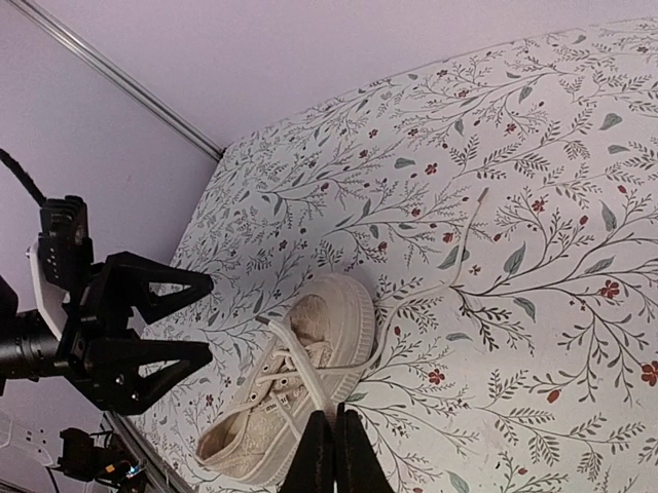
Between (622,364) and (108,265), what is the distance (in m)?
0.392

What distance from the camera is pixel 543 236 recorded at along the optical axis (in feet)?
0.892

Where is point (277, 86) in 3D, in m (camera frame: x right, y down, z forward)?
(-0.109, -0.320, 0.659)

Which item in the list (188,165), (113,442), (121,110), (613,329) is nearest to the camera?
(613,329)

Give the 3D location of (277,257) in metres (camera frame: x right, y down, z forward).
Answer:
(-0.077, 0.019, 0.503)

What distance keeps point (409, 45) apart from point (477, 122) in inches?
8.19

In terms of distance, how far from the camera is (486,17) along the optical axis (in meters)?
0.397

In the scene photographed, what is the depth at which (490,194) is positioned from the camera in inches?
12.91

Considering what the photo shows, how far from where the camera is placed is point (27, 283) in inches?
21.72

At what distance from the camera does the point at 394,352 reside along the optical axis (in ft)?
1.031

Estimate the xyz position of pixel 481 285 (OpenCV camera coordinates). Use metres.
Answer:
(0.134, 0.036, 0.291)

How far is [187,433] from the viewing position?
0.436m

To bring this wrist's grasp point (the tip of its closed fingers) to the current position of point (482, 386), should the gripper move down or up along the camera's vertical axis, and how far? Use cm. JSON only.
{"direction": "down", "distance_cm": 6.2}

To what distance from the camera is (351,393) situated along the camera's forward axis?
1.049ft

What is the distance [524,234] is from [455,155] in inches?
5.46

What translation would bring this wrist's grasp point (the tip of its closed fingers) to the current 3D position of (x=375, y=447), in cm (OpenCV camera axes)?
(3.9, 12.8, 18.1)

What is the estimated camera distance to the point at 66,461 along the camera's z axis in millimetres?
384

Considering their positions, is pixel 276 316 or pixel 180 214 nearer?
pixel 276 316

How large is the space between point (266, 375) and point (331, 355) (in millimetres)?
72

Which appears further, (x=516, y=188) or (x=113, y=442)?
(x=113, y=442)

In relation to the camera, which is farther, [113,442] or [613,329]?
[113,442]

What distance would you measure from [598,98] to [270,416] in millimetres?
480

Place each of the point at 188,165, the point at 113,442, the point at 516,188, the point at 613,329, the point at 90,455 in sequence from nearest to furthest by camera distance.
the point at 613,329 → the point at 516,188 → the point at 90,455 → the point at 113,442 → the point at 188,165

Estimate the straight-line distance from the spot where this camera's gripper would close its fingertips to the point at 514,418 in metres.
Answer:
0.201

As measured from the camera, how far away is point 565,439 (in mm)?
184

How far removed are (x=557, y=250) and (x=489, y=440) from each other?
16.6 centimetres

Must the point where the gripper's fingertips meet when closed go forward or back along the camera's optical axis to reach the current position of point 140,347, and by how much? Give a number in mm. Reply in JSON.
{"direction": "forward", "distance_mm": 93}
